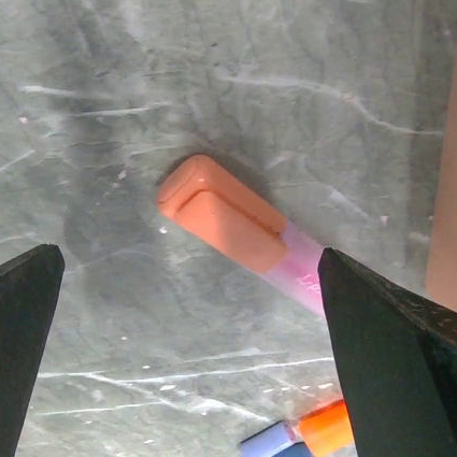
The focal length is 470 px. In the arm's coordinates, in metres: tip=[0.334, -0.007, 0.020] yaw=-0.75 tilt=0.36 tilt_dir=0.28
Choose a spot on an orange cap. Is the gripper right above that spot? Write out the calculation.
Orange cap: at (208, 201)
Going straight down, the gripper lands at: (182, 224)
Error right in the image ~ 0.006 m
Error up in the image ~ 0.020 m
Image right, in the arm's axes = (cos(yaw), sin(yaw)) = (cos(-0.75), sin(-0.75)) = (0.732, -0.682)
Image up, in the arm's axes = (-sin(yaw), cos(yaw)) = (0.682, 0.732)
Move = error right * image right + error up * image up = 0.006 * (0.732, -0.682) + 0.020 * (0.682, 0.732) = (0.018, 0.011) m
Target = tip + move = (0.334, -0.007) + (0.018, 0.011) = (0.352, 0.004) m
Distance to move = sqrt(0.018**2 + 0.011**2) = 0.021 m
Lined up (within 0.02 m)? 0.021 >= 0.02, so no
